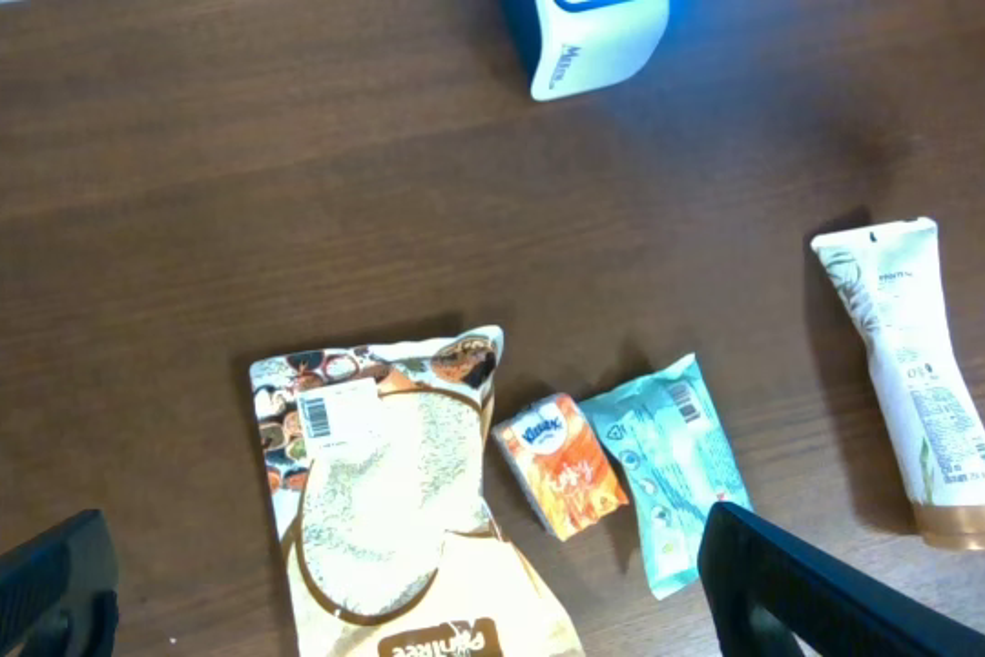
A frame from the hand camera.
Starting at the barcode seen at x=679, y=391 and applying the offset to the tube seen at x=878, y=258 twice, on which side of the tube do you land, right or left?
Right.

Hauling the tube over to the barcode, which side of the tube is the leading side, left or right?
Left.

